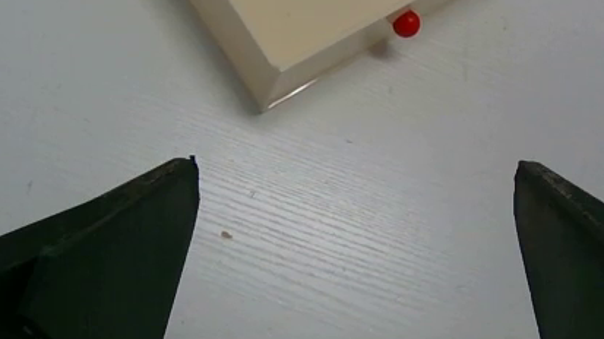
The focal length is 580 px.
how far sideways is the small red knob at <405, 24> from the tool tip
Roughly is fine.
Right by 1 inch
What is the projected distance from the fingertips to the small red knob at <405, 24> along the approach direction? Roughly is fine.
8 inches
